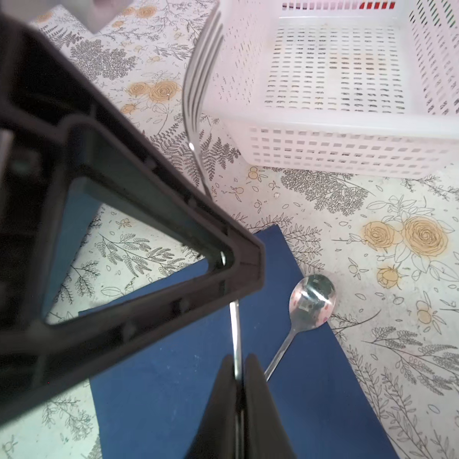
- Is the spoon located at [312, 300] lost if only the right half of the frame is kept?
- No
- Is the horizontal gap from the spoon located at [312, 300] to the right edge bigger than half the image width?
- No
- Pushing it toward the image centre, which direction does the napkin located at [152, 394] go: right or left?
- Right
